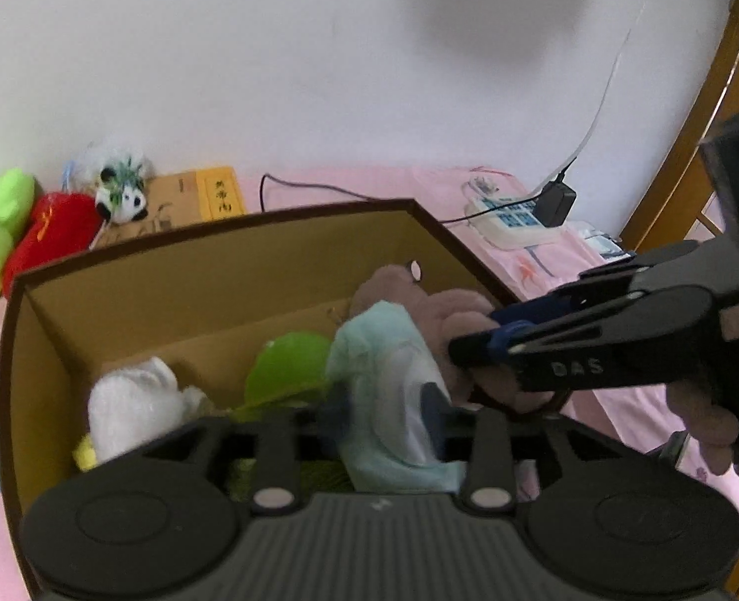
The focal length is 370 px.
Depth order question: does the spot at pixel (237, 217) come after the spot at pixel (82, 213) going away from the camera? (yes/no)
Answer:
No
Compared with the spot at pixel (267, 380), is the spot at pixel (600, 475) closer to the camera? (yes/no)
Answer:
Yes
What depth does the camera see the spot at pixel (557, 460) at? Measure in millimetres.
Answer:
~67 millimeters
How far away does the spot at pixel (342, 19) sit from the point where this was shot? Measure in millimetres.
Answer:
~379 millimeters
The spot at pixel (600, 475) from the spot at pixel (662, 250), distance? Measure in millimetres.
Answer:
~191 millimeters
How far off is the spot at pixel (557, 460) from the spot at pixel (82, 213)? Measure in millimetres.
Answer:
~439 millimeters
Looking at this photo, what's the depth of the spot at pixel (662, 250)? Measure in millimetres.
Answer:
~176 millimeters
